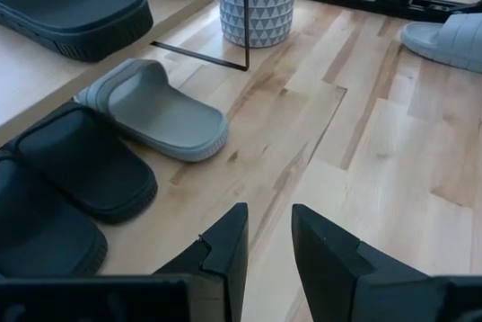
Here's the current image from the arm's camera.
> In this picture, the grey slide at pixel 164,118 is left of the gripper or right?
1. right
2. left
2
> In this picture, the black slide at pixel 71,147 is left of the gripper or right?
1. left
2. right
1
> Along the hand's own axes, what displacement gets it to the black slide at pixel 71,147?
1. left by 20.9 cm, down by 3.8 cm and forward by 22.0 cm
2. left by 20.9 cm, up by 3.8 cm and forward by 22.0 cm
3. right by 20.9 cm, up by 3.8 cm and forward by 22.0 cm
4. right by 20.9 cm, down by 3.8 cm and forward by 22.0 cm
1
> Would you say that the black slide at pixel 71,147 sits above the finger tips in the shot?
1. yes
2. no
1
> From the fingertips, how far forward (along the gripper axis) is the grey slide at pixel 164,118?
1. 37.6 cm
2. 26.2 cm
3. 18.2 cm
2
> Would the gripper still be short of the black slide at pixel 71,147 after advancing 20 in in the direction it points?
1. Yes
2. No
2
